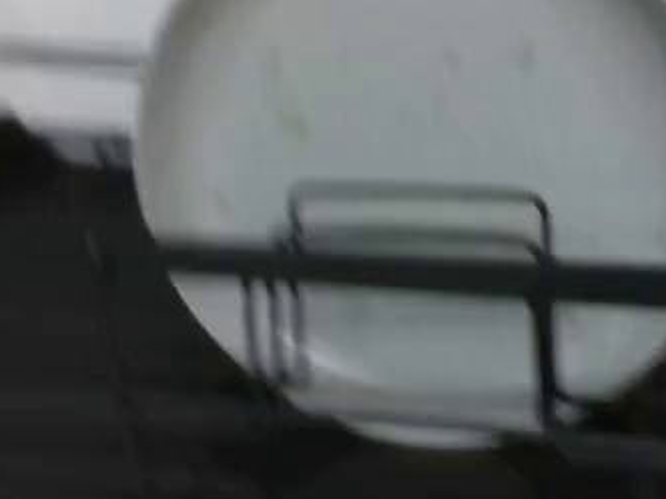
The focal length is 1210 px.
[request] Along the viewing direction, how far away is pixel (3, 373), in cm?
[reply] Its depth is about 43.3 cm.
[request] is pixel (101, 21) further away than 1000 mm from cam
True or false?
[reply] False.
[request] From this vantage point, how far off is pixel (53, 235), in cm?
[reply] The camera is 30.7 cm from pixel (53, 235).
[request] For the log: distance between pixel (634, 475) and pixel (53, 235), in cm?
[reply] Just about 18.1 cm.
